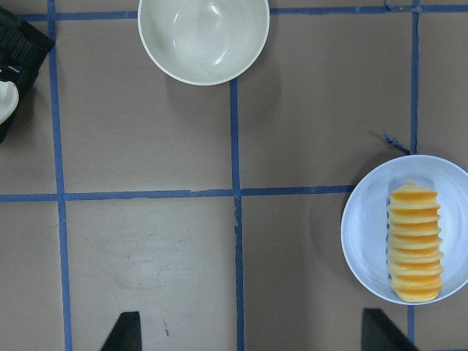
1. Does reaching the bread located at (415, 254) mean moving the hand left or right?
Right.
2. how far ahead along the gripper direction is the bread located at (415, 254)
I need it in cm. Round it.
29 cm.
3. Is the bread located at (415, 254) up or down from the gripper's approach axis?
Down.
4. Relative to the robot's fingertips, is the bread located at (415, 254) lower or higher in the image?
Higher.
